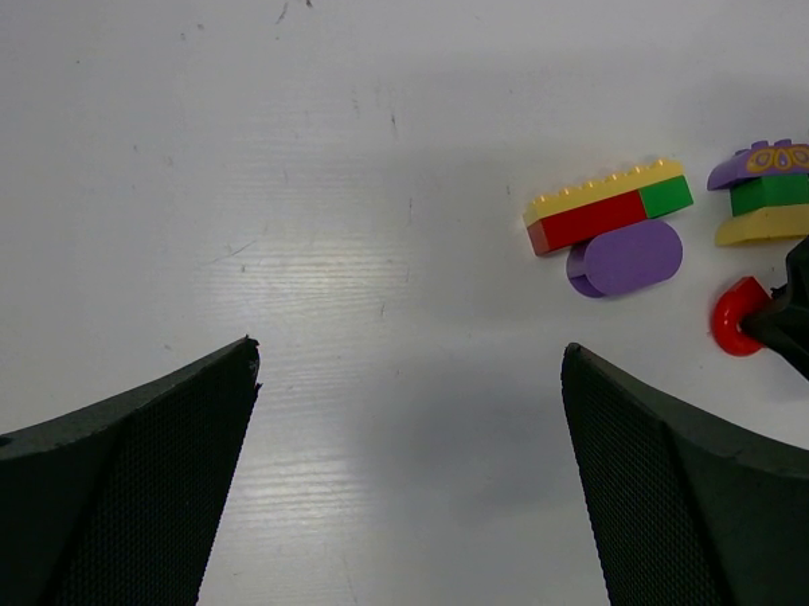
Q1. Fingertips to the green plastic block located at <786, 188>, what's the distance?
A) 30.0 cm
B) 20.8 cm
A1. A

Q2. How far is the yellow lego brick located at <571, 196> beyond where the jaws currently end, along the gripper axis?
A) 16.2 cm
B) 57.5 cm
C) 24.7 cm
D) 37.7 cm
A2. A

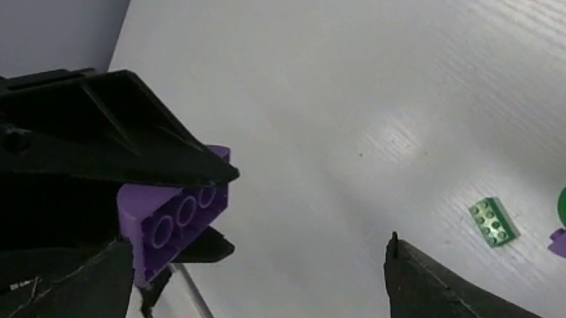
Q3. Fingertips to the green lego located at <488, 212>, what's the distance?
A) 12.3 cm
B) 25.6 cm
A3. B

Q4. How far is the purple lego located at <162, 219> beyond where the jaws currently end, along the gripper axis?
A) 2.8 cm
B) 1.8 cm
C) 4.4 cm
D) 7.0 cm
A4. A

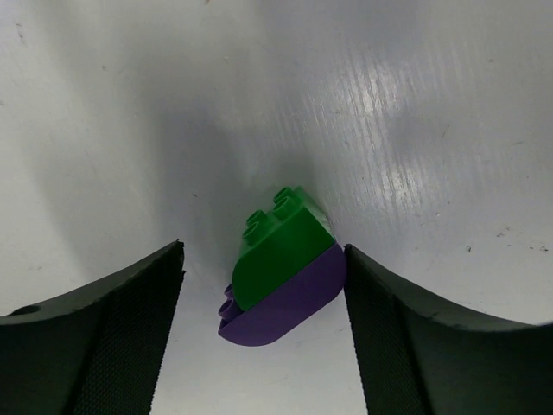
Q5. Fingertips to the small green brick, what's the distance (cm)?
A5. 2.6 cm

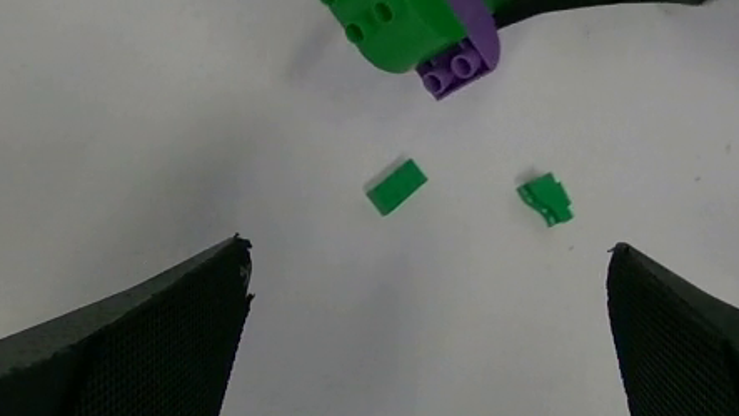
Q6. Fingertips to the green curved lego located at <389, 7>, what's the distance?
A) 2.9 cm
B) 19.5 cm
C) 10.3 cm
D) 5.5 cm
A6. C

